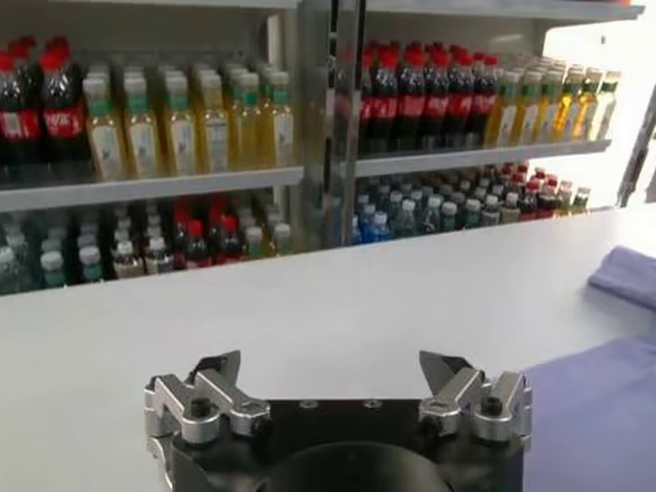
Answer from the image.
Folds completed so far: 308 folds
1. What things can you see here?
There are shelves of bottled drinks, a white table, purple fabric and a black and silver gripper.
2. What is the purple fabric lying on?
The white table.
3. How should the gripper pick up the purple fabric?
Pinch an edge and lift gently.
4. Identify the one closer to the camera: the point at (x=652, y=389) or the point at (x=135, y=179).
Weighing the point at (x=652, y=389) against the point at (x=135, y=179) for camera distance, the nearer is the point at (x=652, y=389).
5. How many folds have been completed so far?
So far, 308 folds have been completed.
